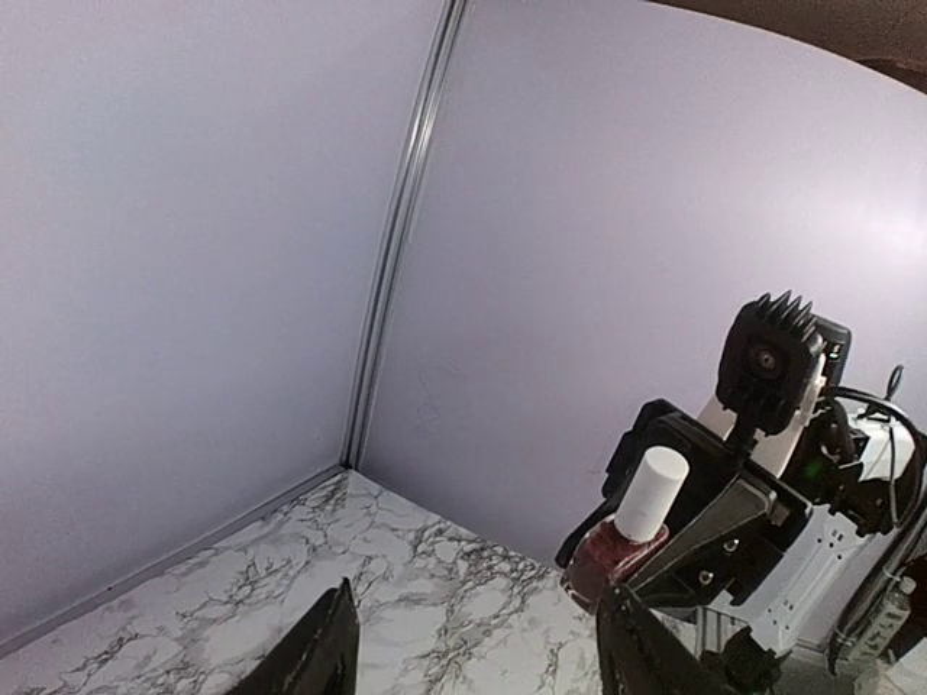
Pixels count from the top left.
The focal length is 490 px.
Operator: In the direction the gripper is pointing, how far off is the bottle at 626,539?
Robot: I'd say 5.3 cm.
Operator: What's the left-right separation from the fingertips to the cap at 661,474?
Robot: 5.7 cm to the right or so.
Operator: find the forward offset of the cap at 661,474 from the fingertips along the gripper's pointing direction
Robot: 5.1 cm forward.
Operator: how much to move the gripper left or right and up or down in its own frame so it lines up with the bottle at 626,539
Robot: The gripper should go 5.2 cm to the right and 3.5 cm down.
